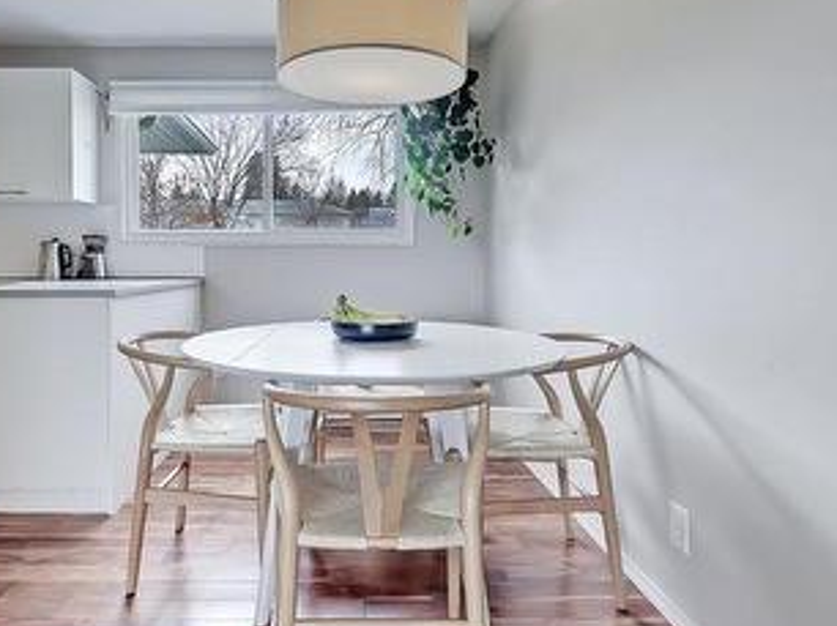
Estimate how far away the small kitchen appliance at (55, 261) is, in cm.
416.8
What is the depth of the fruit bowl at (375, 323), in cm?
215.0
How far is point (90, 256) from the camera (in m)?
4.250
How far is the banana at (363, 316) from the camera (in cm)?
226.4
